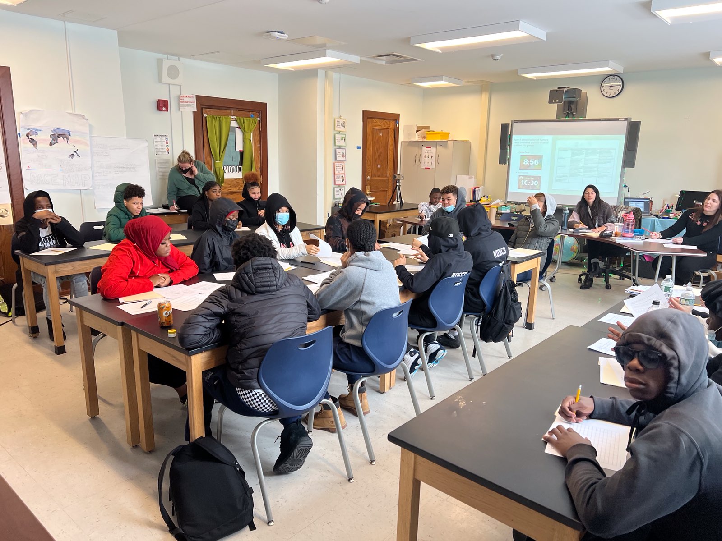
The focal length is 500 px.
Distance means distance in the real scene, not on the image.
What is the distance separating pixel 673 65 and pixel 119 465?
24.3ft

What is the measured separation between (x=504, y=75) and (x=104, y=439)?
705 cm

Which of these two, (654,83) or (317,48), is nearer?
(317,48)

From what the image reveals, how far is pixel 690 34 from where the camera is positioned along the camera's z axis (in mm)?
4711

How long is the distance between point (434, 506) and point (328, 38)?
4574 millimetres

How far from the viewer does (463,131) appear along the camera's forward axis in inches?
343

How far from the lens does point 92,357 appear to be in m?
2.75

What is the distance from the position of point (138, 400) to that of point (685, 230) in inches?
248

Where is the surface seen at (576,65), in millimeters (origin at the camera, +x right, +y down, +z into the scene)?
(2685, -2561, 6203)

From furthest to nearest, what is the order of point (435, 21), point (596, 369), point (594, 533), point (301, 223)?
point (301, 223), point (435, 21), point (596, 369), point (594, 533)

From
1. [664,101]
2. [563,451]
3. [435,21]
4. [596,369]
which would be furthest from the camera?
[664,101]

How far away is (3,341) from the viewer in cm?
394

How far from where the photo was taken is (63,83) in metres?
4.81

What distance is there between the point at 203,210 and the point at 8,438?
291 centimetres

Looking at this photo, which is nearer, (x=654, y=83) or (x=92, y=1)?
(x=92, y=1)

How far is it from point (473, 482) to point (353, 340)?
1.37m

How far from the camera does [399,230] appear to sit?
7.95 meters

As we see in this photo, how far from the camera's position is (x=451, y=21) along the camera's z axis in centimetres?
439

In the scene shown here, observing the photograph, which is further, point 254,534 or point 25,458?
point 25,458

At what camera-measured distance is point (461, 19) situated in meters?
4.31

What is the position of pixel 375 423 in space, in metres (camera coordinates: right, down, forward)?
(0.08, 0.88, 2.87)

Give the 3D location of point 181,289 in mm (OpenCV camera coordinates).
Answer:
(-1010, 105, 2789)

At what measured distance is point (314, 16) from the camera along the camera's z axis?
169 inches
